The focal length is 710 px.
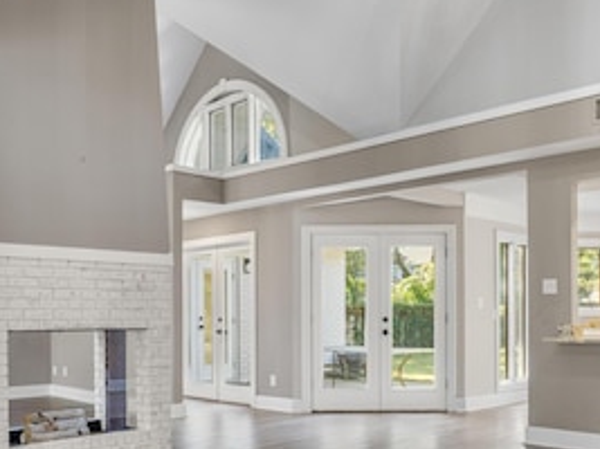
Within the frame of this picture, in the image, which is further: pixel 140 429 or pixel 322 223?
pixel 322 223

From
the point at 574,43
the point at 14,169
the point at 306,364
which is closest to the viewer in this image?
the point at 14,169

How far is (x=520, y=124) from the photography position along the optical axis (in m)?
5.74

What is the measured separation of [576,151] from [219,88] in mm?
4856

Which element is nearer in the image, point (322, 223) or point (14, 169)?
point (14, 169)

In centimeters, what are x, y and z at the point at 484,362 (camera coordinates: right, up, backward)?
(214, -162, -819)

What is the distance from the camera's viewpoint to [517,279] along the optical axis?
29.6ft

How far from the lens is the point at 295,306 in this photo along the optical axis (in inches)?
321

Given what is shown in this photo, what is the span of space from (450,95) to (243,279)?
11.9ft

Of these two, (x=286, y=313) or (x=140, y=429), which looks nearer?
(x=140, y=429)

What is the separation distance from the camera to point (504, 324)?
8.73 m

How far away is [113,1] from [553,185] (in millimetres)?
3734

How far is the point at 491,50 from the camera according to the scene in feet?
21.0

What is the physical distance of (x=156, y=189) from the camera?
5308 millimetres

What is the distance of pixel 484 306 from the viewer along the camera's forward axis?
327 inches

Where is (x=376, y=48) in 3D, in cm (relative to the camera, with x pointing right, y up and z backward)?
(65, 148, -634)

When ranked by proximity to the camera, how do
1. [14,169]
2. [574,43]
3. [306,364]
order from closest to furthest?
[14,169], [574,43], [306,364]

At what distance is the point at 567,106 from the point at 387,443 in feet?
9.98

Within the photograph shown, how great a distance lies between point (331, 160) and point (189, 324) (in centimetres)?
356

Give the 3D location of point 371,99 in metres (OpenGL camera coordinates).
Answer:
(0.65, 1.11, -6.70)

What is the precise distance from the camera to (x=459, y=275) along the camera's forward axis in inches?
317

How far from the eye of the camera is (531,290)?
20.0 feet

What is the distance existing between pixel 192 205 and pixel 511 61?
3.96 m
